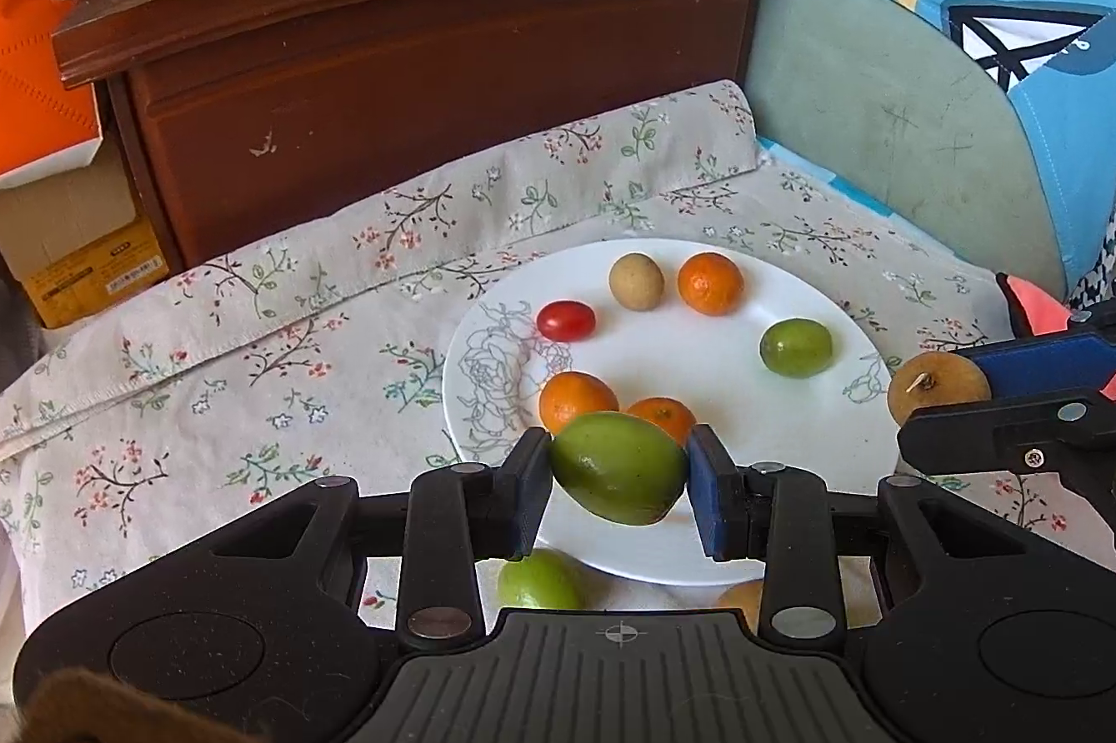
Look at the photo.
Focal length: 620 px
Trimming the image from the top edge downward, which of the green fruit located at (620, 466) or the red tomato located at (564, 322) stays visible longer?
the green fruit
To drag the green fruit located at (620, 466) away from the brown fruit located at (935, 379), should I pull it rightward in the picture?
no
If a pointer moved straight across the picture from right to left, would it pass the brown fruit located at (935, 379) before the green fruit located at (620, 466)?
yes
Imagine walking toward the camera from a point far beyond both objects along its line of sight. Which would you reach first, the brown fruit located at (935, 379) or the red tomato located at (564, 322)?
the red tomato
